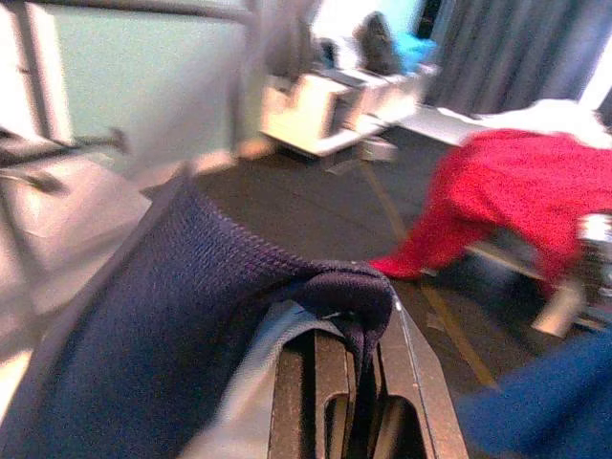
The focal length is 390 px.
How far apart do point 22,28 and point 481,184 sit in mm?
1267

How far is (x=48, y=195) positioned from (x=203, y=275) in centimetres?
93.3

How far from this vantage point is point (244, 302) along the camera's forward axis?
3.11 inches

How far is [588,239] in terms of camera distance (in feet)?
3.001

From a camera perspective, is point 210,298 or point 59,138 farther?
point 59,138

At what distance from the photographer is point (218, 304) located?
82 millimetres

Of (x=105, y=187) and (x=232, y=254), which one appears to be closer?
(x=232, y=254)

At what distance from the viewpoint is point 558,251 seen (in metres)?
0.970

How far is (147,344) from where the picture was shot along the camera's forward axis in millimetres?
90

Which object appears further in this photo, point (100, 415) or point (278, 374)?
point (100, 415)

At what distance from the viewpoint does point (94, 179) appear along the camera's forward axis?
0.913m

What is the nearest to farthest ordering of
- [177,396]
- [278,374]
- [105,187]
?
[278,374]
[177,396]
[105,187]

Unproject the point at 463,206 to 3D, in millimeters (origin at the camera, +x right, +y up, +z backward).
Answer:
(446, 51, -1098)

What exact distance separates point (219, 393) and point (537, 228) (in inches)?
44.23

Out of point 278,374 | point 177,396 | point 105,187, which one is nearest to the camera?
point 278,374

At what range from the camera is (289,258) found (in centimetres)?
7.7

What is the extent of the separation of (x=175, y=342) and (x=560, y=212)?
1144 millimetres

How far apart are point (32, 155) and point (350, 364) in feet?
3.532

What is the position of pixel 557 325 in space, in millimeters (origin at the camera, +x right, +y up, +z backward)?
(747, -303, -1142)

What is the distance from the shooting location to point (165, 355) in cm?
8.8

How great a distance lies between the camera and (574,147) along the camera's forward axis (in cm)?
120.4

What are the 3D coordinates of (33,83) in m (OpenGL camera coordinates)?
(-0.711, 0.365, -1.000)
